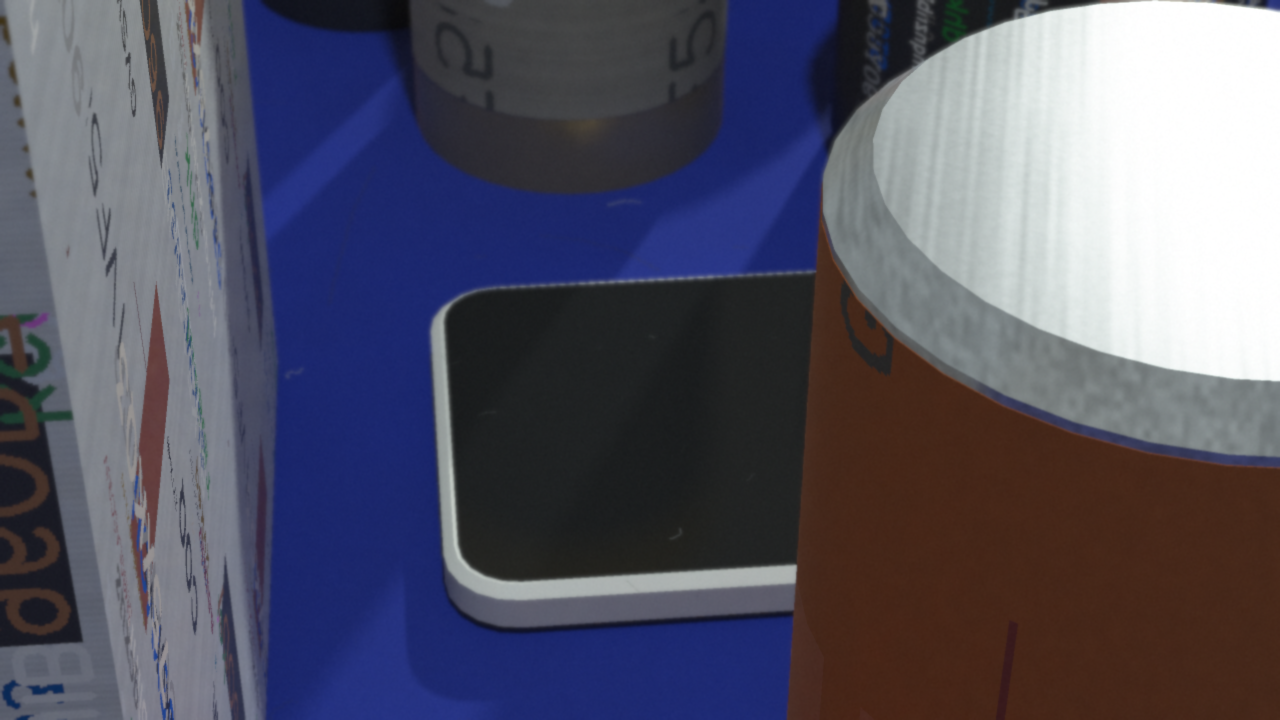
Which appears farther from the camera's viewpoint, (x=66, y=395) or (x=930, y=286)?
(x=930, y=286)

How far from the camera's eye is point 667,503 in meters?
0.34

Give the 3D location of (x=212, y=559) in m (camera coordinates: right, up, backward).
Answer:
(-0.045, -0.021, -0.257)

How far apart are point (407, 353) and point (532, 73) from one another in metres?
0.06

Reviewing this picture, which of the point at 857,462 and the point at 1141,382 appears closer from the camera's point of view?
the point at 1141,382

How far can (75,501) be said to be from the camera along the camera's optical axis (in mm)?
168

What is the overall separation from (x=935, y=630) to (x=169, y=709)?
6.6 cm

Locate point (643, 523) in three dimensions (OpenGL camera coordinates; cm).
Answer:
(0.0, -2.3, -34.0)

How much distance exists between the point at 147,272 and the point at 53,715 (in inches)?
1.81

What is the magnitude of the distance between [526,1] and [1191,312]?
229 millimetres

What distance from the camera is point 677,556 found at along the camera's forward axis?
0.33 m

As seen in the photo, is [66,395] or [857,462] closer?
[66,395]

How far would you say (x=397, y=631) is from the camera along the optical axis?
33.4 centimetres

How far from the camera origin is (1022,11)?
376 millimetres

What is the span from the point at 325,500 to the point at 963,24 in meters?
0.12

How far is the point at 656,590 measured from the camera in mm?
331

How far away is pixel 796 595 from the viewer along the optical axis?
0.23 metres

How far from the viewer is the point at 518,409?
0.36m

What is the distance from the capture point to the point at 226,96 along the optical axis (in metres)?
0.31

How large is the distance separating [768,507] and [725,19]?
0.12 m

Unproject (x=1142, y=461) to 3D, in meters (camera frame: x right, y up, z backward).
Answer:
(0.037, -0.008, -0.181)
